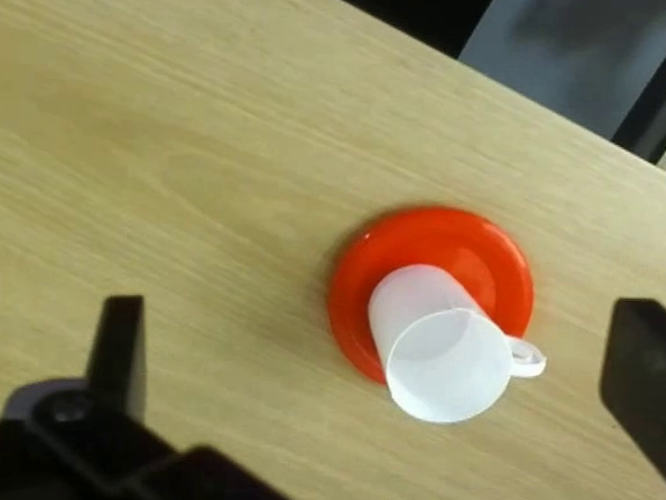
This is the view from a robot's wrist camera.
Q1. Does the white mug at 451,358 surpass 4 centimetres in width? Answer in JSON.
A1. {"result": true}

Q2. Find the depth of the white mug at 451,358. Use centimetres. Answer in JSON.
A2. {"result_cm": 48.9}

